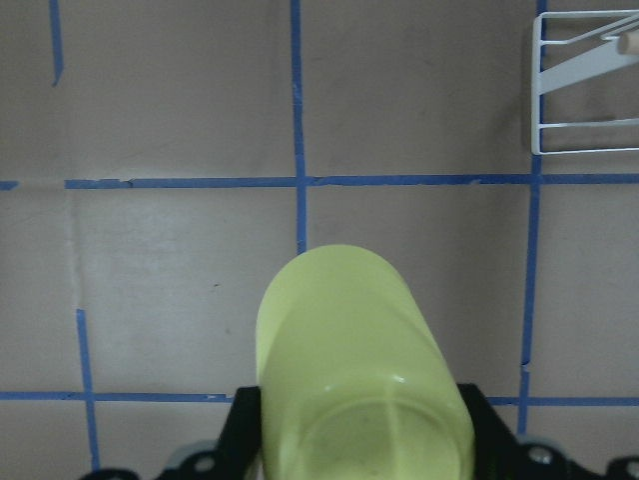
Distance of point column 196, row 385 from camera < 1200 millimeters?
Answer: Yes
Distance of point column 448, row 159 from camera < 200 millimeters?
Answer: No
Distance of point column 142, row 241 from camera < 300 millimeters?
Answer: No
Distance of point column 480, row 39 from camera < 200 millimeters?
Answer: No
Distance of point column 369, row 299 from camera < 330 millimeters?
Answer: Yes
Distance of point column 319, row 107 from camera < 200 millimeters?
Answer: No
